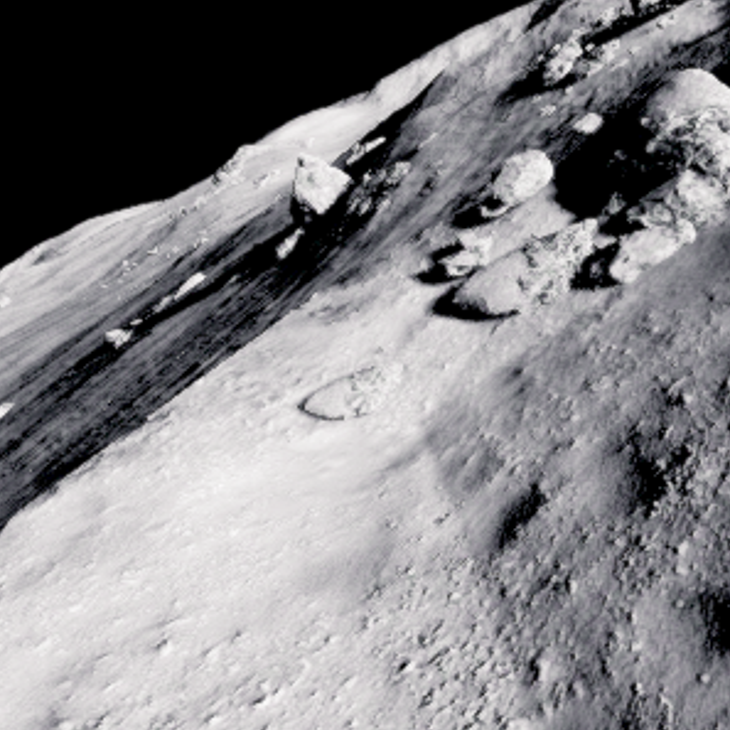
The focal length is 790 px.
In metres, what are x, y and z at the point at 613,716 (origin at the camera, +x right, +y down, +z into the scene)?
(1.27, 1.70, 4.25)

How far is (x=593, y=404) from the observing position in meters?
6.73

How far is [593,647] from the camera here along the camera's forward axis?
15.3 ft

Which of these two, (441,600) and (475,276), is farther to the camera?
(475,276)

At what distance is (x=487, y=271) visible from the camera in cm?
963

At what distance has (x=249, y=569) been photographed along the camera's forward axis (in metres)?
6.84

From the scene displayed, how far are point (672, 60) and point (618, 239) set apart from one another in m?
21.3

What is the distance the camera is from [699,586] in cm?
452

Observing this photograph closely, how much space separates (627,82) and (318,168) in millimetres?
19067

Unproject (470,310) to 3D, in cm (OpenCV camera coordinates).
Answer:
(130, -68, 948)

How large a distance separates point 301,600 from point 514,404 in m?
2.62

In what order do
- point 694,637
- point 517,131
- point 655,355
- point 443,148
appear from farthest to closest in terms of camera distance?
point 443,148
point 517,131
point 655,355
point 694,637

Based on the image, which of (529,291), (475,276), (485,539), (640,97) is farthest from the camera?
(640,97)

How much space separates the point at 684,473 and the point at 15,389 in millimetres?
79455

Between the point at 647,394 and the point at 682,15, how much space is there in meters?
28.7

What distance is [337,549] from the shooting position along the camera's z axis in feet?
22.2

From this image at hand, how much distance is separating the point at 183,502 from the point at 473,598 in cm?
341

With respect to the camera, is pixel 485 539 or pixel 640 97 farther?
pixel 640 97

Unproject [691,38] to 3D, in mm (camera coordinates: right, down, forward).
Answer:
(12343, -12202, 26730)

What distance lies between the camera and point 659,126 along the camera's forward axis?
376 inches

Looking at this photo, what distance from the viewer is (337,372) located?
959 centimetres

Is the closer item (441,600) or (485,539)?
(441,600)

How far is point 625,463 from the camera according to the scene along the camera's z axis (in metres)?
5.81
